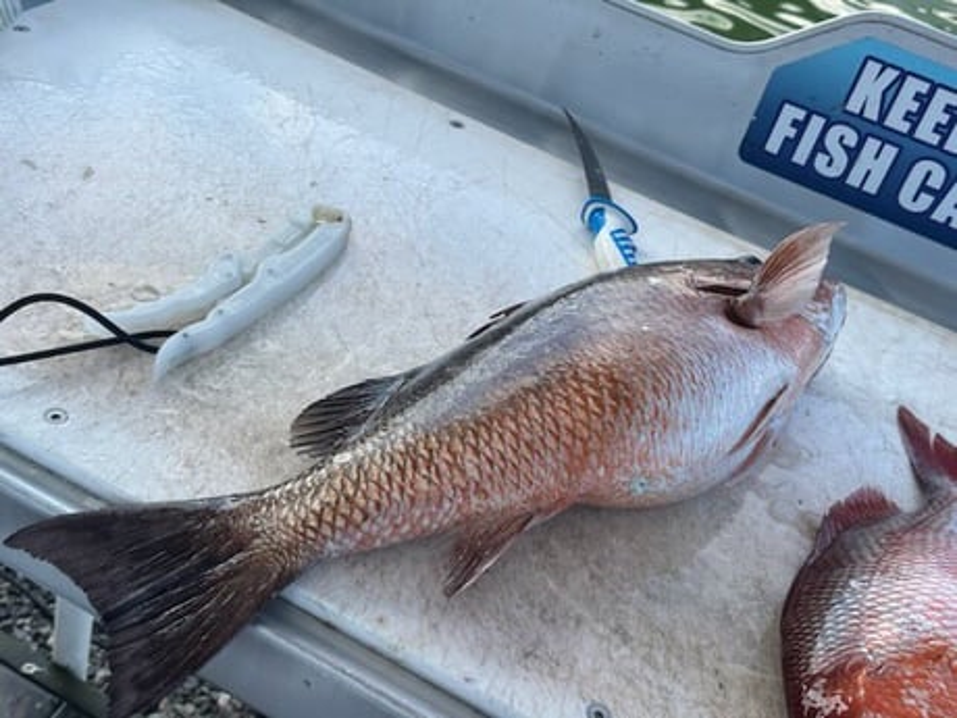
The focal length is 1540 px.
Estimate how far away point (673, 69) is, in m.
1.468
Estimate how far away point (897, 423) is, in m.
1.229
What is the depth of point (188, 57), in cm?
144.8
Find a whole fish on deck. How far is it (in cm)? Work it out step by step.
Position in the image: (475, 450)
Edges: (94, 600), (843, 300)
Span in pixels = √((843 − 94)² + (600 − 300)²) = 807 px
True span ≈ 54.0 cm
Distance = focal length × true span / span in pixels = 1540 × 54.0 / 807 = 103.0 cm
